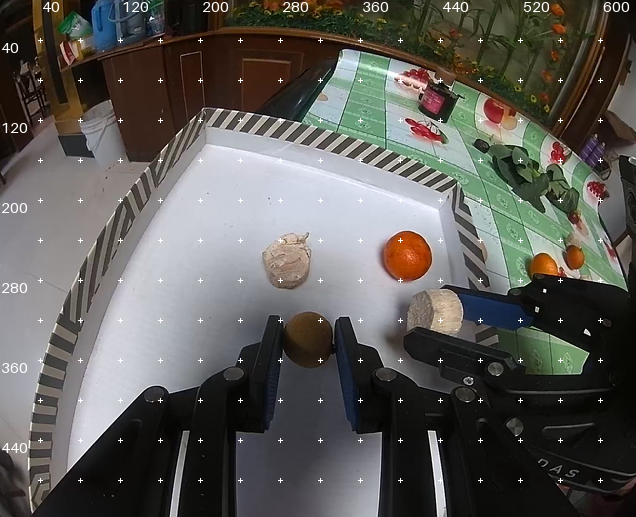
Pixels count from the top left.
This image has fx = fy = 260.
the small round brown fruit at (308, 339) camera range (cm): 10.9
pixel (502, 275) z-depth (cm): 20.5
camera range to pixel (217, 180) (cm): 18.3
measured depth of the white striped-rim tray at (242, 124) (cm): 18.7
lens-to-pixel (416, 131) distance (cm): 32.6
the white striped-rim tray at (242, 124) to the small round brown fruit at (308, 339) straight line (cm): 17.2
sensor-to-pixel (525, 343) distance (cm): 17.0
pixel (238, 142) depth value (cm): 19.9
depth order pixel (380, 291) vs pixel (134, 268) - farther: pixel (380, 291)
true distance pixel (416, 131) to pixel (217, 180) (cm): 28.5
